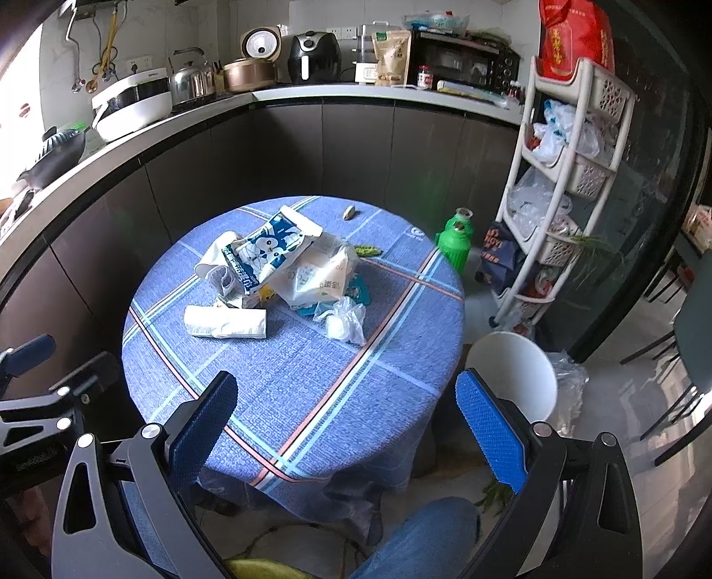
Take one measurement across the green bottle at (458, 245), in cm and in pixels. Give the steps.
True size ≈ 13.7 cm
Opposite edges: (445, 228), (467, 257)
Apparent size = √((467 - 445)² + (257 - 228)²) = 36 px
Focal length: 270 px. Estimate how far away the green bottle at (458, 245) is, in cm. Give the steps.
Depth = focal length × true size / apparent size = 270 × 13.7 / 36 = 102.8 cm
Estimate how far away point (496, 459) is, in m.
0.07
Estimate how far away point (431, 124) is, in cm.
93.7
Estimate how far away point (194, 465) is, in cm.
6.6
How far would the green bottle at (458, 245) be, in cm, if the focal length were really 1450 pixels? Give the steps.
Depth = focal length × true size / apparent size = 1450 × 13.7 / 36 = 551.8 cm
